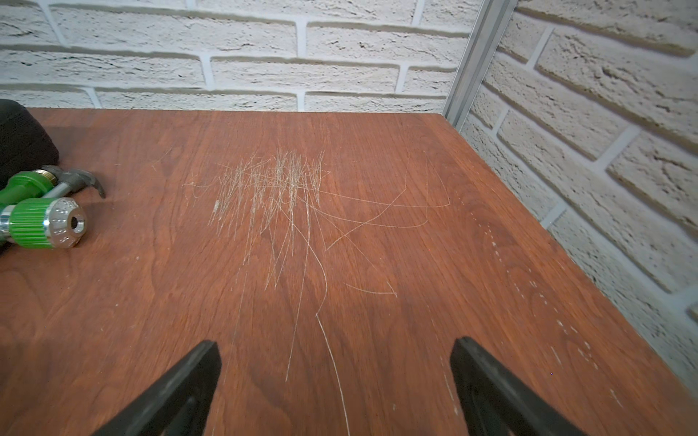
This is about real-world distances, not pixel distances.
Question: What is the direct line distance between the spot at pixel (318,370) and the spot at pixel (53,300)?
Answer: about 204 mm

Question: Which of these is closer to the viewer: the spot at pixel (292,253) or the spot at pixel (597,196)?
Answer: the spot at pixel (292,253)

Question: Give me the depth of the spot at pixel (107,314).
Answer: about 180 mm

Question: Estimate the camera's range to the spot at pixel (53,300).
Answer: about 183 mm

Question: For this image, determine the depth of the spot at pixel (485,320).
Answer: about 202 mm

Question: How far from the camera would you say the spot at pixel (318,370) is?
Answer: about 167 mm

